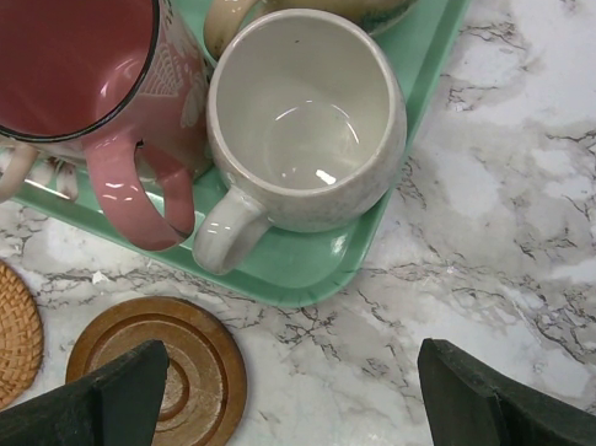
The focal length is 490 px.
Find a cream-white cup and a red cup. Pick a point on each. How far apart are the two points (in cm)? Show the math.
Cream-white cup: pixel (307, 123), depth ≈ 27.7 cm
Red cup: pixel (92, 76), depth ≈ 26.5 cm
Offset across the image ≈ 12.1 cm
Depth offset = 27.7 - 26.5 = 1.2 cm
Total distance = sqrt(offset across the image^2 + depth offset^2) = sqrt(12.1^2 + 1.2^2) = 12.2 cm
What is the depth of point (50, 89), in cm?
23.0
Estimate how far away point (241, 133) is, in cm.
23.0
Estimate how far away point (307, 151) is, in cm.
28.0
